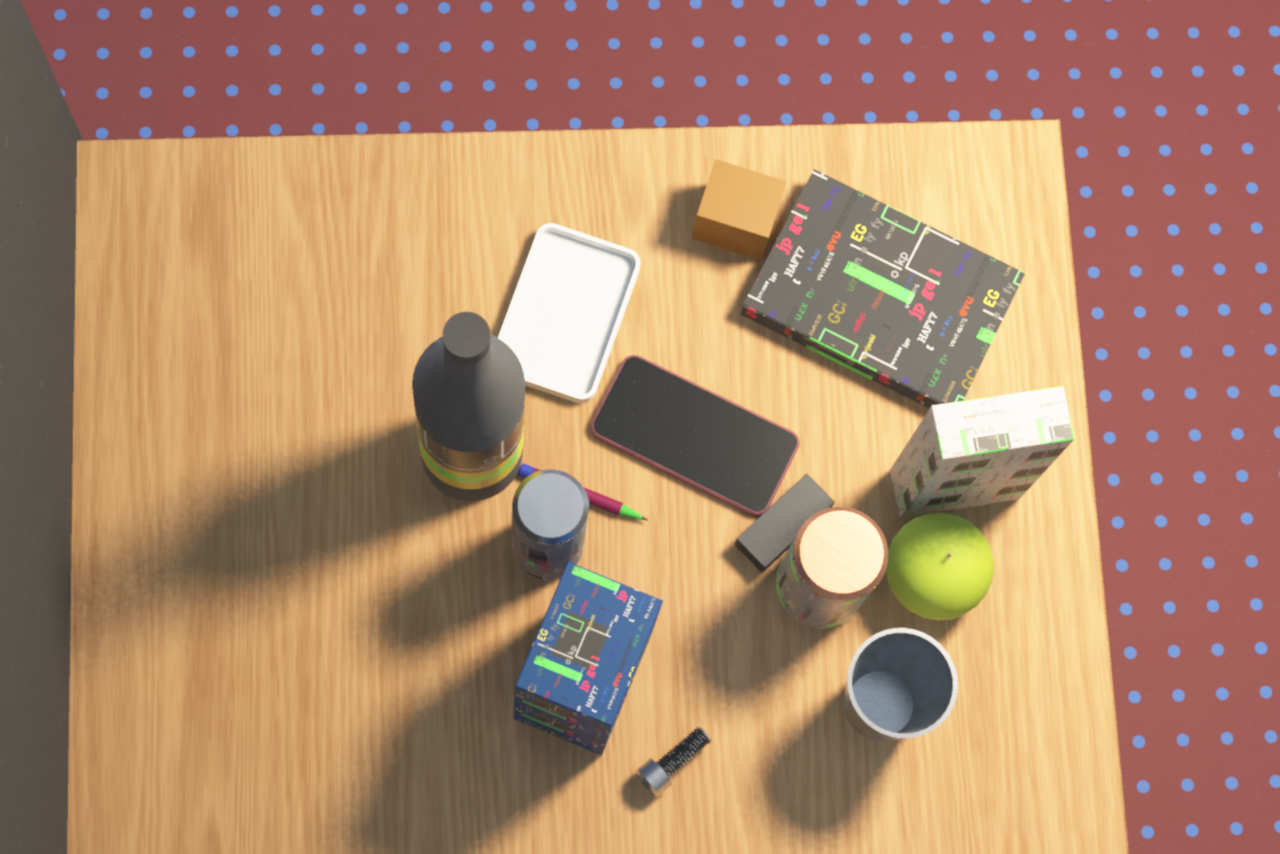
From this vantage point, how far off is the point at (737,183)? 1.82 m
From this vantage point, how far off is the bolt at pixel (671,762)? 1.75 m
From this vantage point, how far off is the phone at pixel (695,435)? 1.82 m
